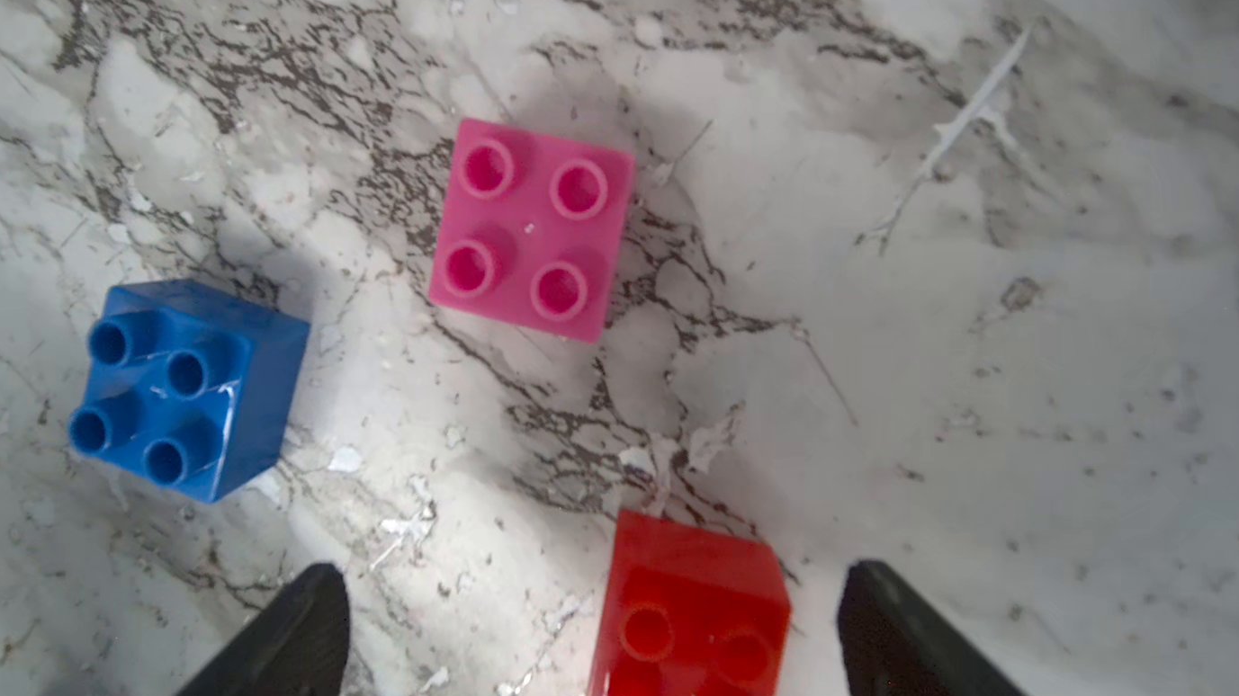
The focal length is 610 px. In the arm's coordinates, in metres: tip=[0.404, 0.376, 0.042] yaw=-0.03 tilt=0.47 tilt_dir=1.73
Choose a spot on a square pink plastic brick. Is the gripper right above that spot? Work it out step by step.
Square pink plastic brick: pixel (534, 208)
Where the gripper would land: (595, 521)
Offset right in the image ~ -0.009 m
Offset up in the image ~ 0.059 m
Image right, in the arm's axes = (cos(yaw), sin(yaw)) = (cos(-0.03), sin(-0.03)) = (1.000, -0.030)
Image up, in the arm's axes = (-sin(yaw), cos(yaw)) = (0.030, 1.000)
Move = offset right * image right + offset up * image up = -0.009 * (1.000, -0.030) + 0.059 * (0.030, 1.000) = (-0.007, 0.059) m
New position = tip + move = (0.404, 0.376) + (-0.007, 0.059) = (0.397, 0.435) m
Length of the move = sqrt((-0.007)**2 + 0.059**2) = 0.059 m
Lined up (within 0.02 m)? 0.059 >= 0.02, so no
